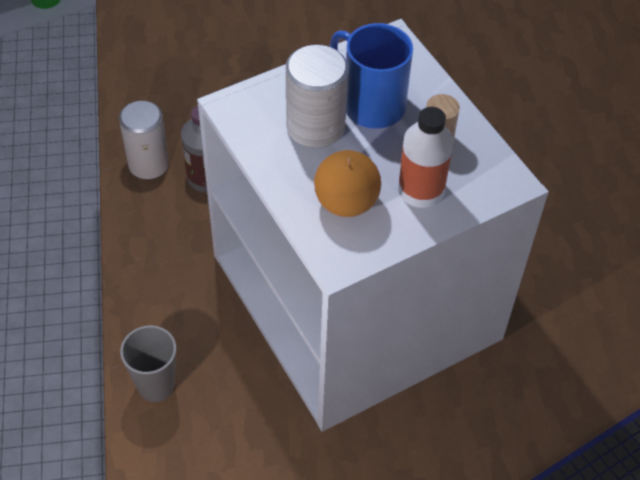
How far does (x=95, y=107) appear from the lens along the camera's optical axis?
3.100 meters

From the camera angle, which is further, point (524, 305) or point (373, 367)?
point (524, 305)

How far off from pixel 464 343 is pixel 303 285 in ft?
0.865

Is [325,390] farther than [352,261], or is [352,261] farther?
[325,390]

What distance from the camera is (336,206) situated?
1.257 meters

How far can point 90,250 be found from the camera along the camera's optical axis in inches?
111.10

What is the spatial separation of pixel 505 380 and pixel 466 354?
66mm

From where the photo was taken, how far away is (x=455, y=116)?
4.307 ft

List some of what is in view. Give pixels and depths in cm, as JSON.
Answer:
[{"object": "mug", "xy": [376, 88], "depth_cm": 131.9}]

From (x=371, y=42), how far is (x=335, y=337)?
14.41 inches

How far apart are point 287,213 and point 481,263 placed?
0.858 feet

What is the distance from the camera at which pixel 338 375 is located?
141.4cm

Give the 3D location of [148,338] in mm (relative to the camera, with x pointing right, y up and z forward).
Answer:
(-236, -136, 1517)

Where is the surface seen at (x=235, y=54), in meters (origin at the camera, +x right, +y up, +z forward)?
(-0.149, 0.327, 1.939)

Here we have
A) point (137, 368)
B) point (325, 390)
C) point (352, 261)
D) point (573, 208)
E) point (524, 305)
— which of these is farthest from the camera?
point (573, 208)

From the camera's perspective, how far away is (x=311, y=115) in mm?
1306

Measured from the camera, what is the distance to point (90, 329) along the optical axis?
2689 mm

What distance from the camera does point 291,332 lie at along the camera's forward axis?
1.604 meters
